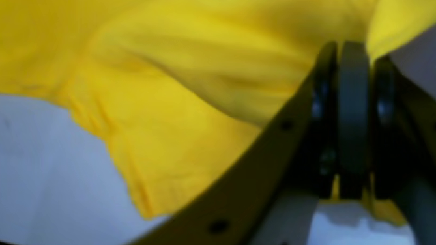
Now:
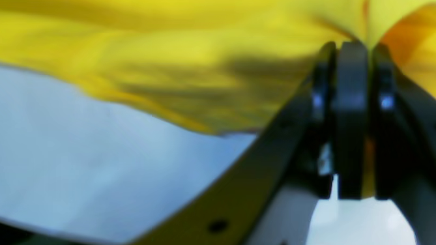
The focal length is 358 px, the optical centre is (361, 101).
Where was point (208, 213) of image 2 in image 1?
on the gripper
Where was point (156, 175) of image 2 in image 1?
[78, 192]
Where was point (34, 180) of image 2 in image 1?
out of view
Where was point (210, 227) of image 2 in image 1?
on the gripper
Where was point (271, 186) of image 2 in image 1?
on the gripper
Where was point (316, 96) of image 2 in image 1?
on the gripper
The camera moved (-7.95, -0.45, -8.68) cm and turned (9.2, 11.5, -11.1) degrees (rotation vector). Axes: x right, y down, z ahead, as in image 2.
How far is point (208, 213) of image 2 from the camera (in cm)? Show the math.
Same point in image 1: it moves with the camera, so can't triangulate
Depth by eye ≈ 6.1 cm
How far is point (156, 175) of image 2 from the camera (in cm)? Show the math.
Same point in image 1: (78, 192)
Lens distortion: small
Corrected for the turn = (78, 192) rotated by (-9.2, -11.5, 11.1) degrees = (-107, 203)
Shift in x = -107 - 156 = -263 px
Pixels from centre = -107 - 361 = -468 px
Depth = (focal length * move right - pixels from centre * move ahead) / shift = (358 * (-7.95) - (-468) * (-8.68)) / (-263) = (-2846.1 - 4062.24) / (-263) = -6908.34 / (-263) = 26.3 cm
